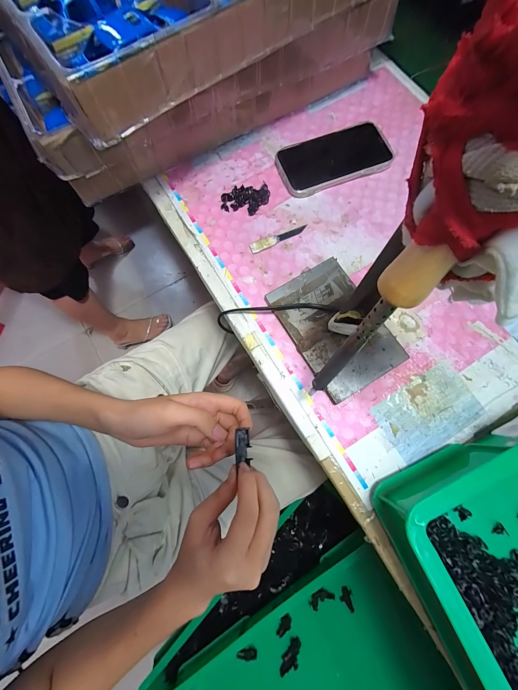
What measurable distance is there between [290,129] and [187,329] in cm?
38.0

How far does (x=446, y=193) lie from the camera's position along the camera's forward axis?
0.302 ft

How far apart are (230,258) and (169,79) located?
0.170m

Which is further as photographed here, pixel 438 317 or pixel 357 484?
pixel 438 317

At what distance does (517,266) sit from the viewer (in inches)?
3.68

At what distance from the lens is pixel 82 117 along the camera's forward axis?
235 mm

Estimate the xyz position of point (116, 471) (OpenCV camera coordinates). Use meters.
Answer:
(-0.205, 0.183, 0.380)

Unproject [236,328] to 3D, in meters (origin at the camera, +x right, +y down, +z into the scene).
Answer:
(-0.027, -0.019, 0.317)

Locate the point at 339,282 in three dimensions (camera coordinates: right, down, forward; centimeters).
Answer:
(9.7, -7.6, 32.0)

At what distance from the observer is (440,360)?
30.2 cm

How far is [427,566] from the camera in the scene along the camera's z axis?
188 millimetres

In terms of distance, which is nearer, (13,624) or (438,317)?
(13,624)

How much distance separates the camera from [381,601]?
519 mm

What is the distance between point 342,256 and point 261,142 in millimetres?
215

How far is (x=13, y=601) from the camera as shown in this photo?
210 mm

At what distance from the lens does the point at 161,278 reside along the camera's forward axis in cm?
114.1

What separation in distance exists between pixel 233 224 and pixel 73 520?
1.364 ft

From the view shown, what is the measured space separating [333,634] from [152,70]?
921mm

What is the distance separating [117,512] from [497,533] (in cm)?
43.3

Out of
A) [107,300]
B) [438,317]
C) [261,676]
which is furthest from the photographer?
[107,300]

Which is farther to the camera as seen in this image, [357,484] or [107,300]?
[107,300]

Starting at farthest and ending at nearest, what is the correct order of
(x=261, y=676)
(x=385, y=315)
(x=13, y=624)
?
(x=261, y=676) > (x=13, y=624) > (x=385, y=315)

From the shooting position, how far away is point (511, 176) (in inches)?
2.95
